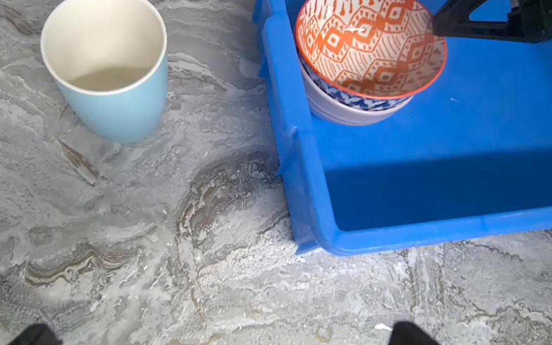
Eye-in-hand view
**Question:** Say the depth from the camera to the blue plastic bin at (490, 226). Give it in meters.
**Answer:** Roughly 0.248 m

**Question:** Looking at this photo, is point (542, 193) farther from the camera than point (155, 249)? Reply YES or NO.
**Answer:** YES

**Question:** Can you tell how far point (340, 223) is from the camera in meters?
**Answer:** Roughly 0.326 m

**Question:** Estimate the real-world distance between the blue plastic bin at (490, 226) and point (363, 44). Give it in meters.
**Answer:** Roughly 0.178 m

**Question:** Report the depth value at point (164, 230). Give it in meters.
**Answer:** Roughly 0.289 m

